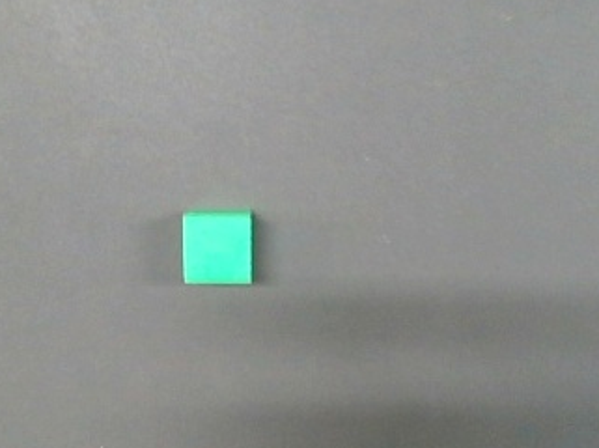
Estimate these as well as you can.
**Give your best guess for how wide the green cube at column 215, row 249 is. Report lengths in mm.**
Roughly 36 millimetres.

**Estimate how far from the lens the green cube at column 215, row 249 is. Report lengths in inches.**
The depth is 14.9 inches.

